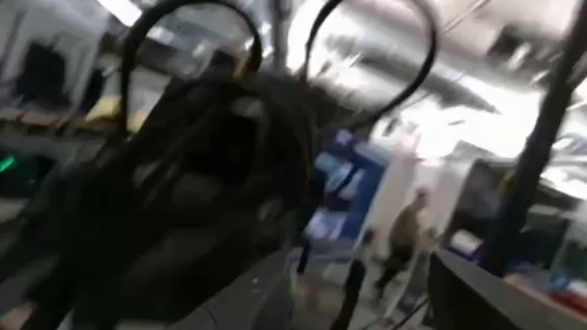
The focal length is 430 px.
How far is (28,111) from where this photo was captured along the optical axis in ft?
16.152

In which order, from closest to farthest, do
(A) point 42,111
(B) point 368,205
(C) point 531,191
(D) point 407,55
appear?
(C) point 531,191, (B) point 368,205, (D) point 407,55, (A) point 42,111

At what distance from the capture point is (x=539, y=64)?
4024mm

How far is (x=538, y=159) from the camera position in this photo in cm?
63.9

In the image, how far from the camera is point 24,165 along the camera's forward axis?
4380mm

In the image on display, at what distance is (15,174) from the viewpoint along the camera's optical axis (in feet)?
14.211

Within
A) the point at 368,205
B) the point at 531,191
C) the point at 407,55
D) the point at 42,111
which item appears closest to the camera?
the point at 531,191

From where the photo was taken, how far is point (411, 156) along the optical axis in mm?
5306

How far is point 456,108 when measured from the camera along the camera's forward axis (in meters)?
5.091

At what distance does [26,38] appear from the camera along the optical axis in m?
4.873

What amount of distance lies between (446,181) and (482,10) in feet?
6.907

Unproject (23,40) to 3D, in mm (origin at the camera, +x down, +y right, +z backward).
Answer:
(-1309, -2866, -4846)

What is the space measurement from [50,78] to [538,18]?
5052 mm

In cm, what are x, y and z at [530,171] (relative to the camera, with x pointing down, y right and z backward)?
(1.0, 36.2, -63.8)

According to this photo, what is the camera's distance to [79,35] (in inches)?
210.51

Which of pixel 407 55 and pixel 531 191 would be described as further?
pixel 407 55

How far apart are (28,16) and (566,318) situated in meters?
5.806

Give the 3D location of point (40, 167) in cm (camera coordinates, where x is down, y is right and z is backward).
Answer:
(3.6, -254.7, -449.8)

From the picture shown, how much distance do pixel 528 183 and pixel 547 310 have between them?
64.9 cm

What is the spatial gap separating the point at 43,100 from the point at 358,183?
475.1 centimetres

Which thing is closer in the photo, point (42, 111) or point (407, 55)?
point (407, 55)
